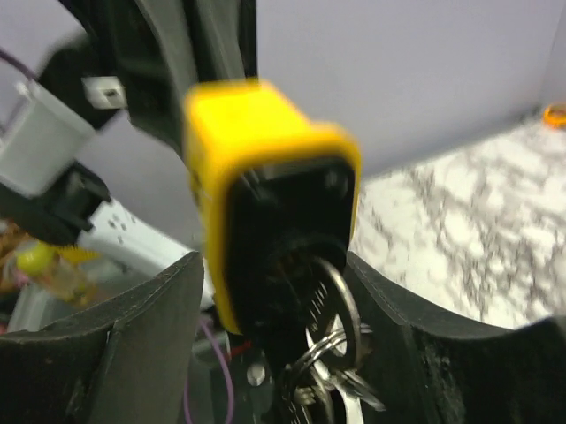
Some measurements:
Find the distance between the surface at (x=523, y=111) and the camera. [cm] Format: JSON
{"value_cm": 83.5}

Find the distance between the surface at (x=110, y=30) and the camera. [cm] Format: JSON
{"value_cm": 13.5}

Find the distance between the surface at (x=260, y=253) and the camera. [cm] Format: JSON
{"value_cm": 6.0}

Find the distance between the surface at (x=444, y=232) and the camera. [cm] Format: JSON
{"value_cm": 64.3}

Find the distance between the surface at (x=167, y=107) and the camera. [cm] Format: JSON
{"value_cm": 13.4}

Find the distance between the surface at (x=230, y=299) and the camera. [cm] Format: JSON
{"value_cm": 6.7}

